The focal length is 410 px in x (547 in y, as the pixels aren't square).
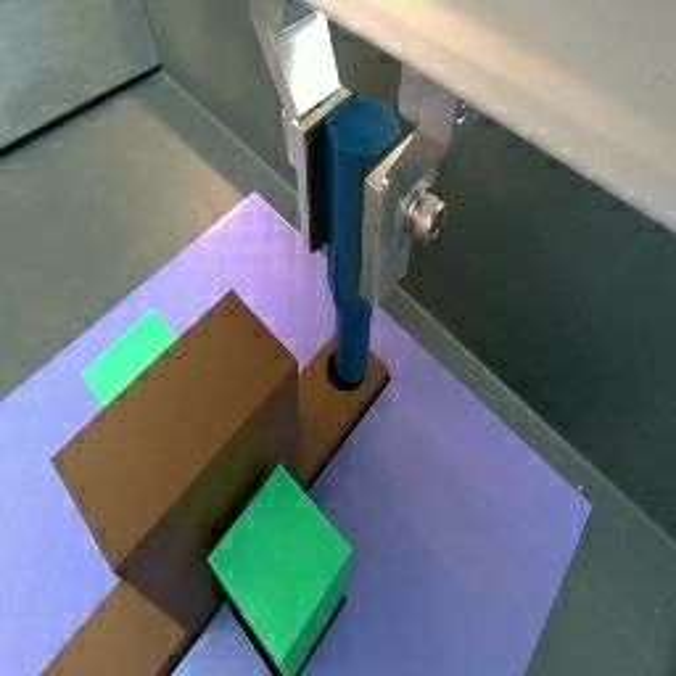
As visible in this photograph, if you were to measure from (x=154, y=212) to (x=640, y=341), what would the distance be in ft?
1.11

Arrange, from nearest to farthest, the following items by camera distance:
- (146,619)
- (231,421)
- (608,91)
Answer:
(608,91) < (231,421) < (146,619)

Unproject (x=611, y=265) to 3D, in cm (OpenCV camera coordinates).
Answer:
(14.7, -2.8, 21.4)

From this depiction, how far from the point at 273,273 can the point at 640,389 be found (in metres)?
0.21

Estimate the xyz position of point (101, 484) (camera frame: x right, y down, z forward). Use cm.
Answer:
(-5.6, 2.7, 10.1)

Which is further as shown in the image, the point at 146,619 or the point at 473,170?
the point at 473,170

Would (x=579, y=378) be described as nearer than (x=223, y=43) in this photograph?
Yes

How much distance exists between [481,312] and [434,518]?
0.421 ft

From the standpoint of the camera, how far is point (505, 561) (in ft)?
0.56

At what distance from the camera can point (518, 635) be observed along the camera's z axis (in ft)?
0.53

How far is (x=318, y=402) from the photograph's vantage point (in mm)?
193

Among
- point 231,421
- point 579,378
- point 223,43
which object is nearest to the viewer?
point 231,421

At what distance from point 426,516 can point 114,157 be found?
0.35 m

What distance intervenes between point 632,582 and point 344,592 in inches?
6.69

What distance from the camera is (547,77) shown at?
2.43 inches

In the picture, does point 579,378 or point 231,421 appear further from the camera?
point 579,378

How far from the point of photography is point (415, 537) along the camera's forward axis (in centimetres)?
17.5

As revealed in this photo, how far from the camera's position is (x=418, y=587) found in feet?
0.55

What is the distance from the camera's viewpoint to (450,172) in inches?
10.18

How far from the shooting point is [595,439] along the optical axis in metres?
0.24

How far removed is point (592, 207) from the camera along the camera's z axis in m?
0.21

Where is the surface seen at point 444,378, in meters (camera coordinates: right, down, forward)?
(0.059, 0.016, 0.211)

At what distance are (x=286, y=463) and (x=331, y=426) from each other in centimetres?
4.4
